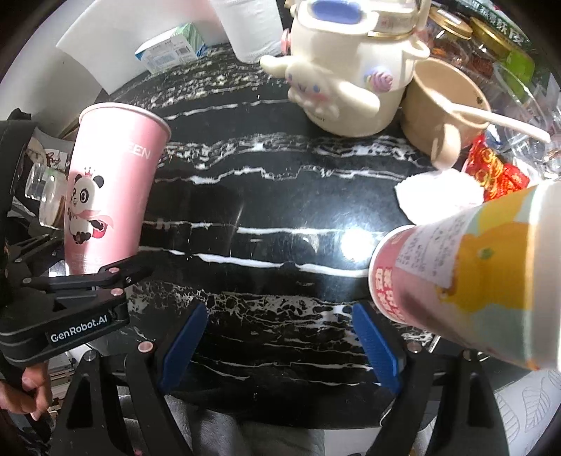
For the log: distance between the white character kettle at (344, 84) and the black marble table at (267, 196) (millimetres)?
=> 121 mm
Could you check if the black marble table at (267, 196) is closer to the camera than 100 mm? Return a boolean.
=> False
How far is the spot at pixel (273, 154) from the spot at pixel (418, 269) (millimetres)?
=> 167 mm
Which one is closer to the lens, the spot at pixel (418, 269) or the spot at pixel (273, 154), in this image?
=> The spot at pixel (418, 269)
